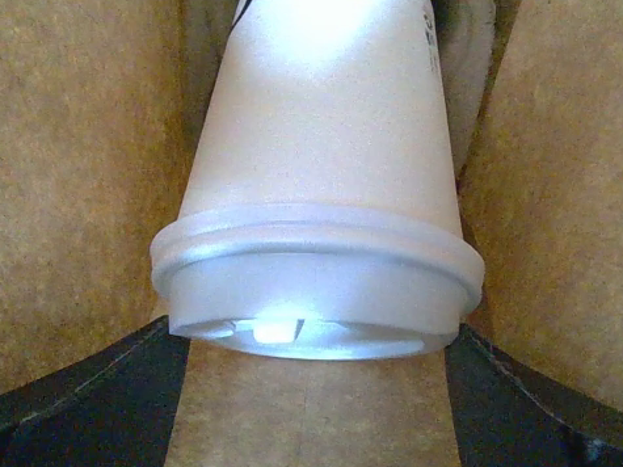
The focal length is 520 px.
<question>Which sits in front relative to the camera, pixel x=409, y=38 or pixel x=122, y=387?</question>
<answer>Pixel x=122, y=387</answer>
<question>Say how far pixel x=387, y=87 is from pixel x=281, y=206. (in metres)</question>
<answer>Approx. 0.049 m</answer>
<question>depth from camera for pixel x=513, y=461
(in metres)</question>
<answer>Approx. 0.084 m</answer>
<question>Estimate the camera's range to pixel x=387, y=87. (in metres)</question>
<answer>Approx. 0.131 m</answer>
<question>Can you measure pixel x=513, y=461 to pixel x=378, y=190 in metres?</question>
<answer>Approx. 0.060 m</answer>
